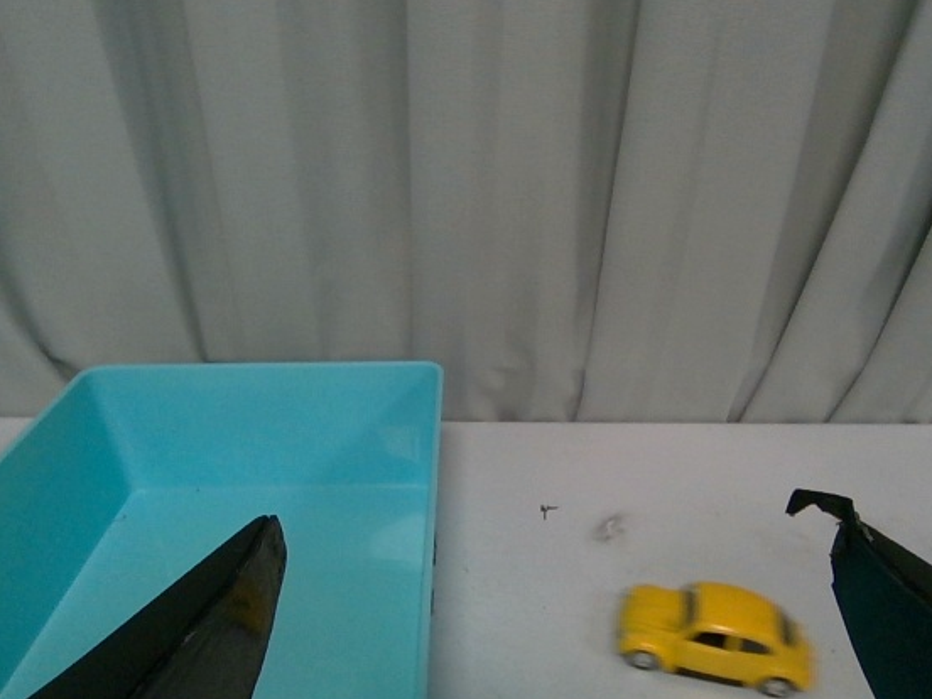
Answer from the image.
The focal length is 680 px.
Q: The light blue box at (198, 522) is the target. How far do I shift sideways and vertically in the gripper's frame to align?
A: It's 20.7 cm left and 25.0 cm down in the gripper's frame.
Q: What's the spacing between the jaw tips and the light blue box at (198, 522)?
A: 42.7 cm from the fingertips.
